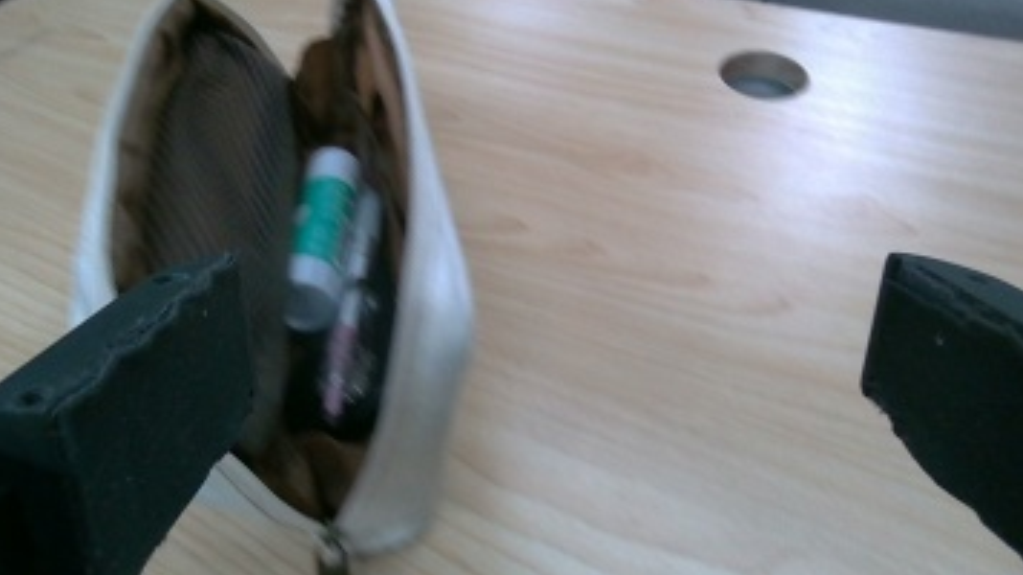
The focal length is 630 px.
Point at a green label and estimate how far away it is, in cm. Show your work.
Position in the image: (326, 211)
Opposite edges: (301, 214), (345, 225)
Apparent size = sqrt((345 - 301)^2 + (225 - 214)^2) = 45 px
Real size: about 1.8 cm
Depth = focal length * real size / apparent size = 630 * 1.8 / 45 = 25.2 cm
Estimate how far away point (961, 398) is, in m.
0.072
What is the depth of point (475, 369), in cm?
24.3
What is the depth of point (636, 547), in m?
0.197
